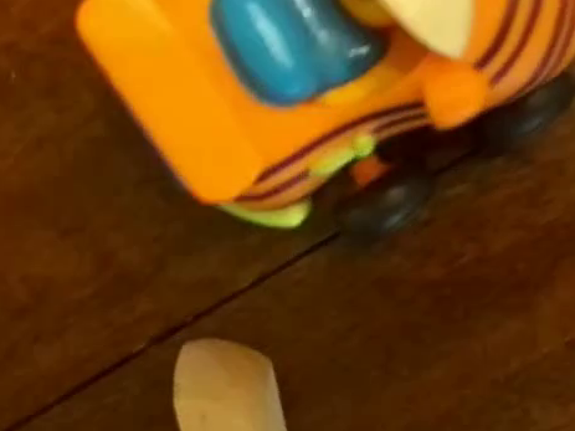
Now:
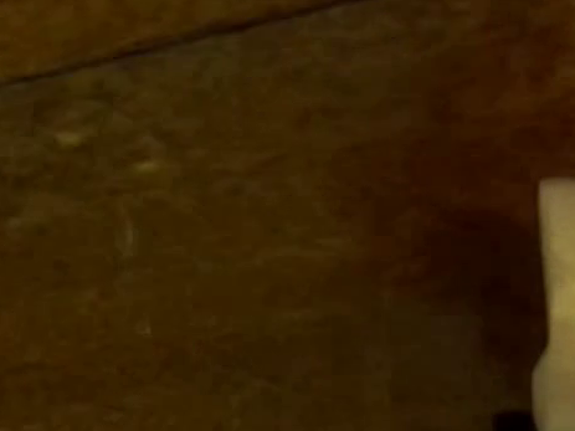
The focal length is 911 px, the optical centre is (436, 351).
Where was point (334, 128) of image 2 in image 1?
out of view
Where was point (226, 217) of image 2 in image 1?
out of view
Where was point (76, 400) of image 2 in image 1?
out of view
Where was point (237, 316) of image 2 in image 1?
out of view
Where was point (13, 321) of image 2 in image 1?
out of view
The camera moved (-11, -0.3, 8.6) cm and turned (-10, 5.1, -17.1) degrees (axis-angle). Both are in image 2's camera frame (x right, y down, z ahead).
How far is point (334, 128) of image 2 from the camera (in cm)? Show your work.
Same point in image 1: out of view, so can't triangulate
Estimated depth ~ 17.7 cm
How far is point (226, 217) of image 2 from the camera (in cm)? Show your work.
Same point in image 1: out of view, so can't triangulate
Estimated depth ~ 18.5 cm
